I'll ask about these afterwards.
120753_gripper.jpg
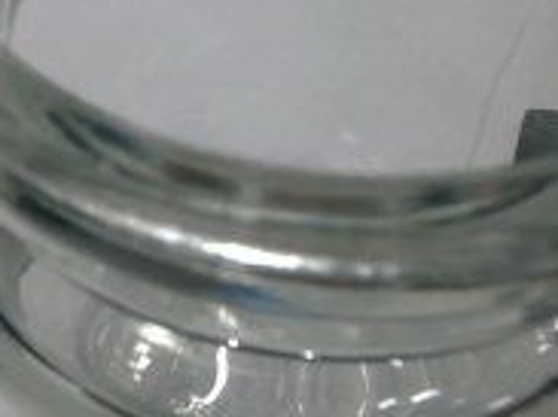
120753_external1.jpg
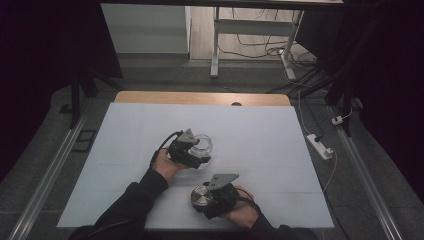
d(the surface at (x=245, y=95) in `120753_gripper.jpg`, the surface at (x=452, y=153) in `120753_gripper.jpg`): 5.5 centimeters
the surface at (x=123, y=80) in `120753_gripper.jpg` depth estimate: 17.6 centimeters
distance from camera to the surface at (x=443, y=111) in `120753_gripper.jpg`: 17.8 centimeters
